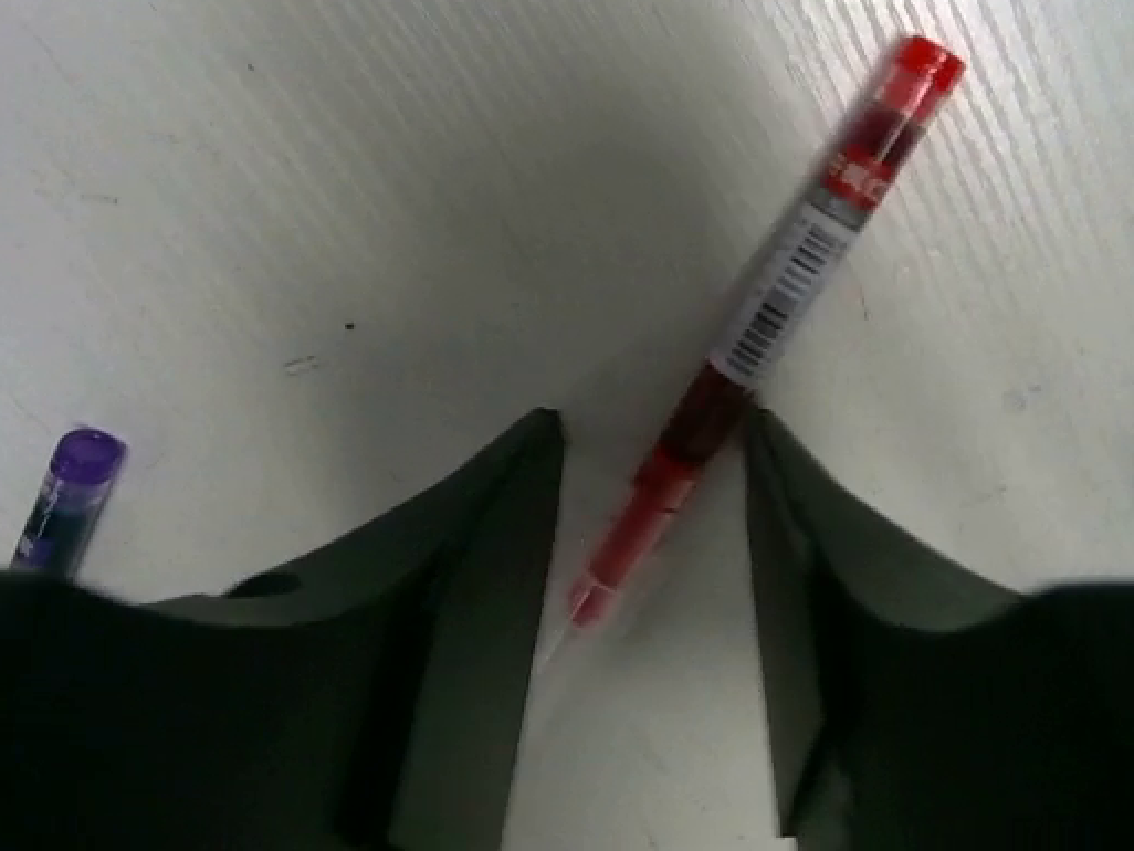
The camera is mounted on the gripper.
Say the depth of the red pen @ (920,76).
12.7 centimeters.
